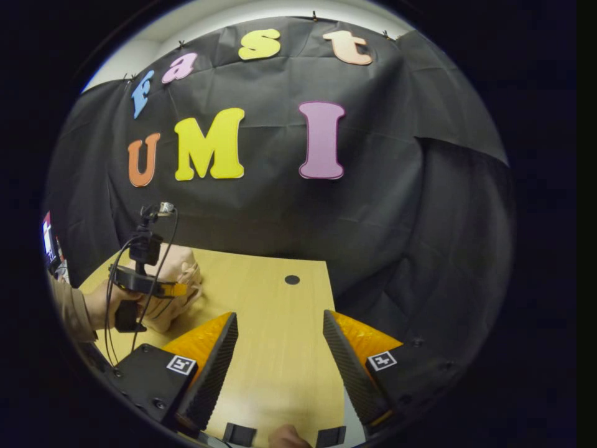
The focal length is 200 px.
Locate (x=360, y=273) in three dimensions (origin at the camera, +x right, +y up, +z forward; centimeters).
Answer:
(28.9, -24.6, 87.6)

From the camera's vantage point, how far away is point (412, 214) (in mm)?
791

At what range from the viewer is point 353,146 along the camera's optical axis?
27.46 inches

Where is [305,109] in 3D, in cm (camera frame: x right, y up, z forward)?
(3.8, 47.6, 64.4)

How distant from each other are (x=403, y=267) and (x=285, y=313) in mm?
627

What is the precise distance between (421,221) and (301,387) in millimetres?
829

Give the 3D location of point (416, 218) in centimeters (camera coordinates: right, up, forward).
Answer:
(53.1, 4.3, 80.7)

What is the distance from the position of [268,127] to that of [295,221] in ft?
1.385

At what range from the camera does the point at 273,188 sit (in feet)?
2.460

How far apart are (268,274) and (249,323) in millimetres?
267

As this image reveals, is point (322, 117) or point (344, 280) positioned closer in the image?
point (322, 117)

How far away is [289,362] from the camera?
0.380m

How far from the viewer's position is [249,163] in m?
0.726

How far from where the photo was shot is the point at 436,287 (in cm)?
66.5

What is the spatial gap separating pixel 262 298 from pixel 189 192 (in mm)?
569

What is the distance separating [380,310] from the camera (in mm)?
955

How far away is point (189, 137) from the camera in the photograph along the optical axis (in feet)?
2.280

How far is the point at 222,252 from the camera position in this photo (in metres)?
0.861

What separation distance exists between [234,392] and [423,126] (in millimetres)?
1166

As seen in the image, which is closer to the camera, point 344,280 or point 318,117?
point 318,117
